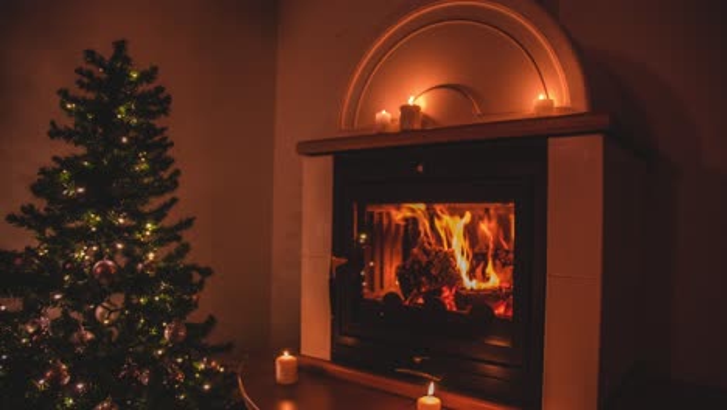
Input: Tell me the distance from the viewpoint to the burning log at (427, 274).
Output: 200 cm.
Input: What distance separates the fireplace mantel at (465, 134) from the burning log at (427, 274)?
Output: 52 cm.
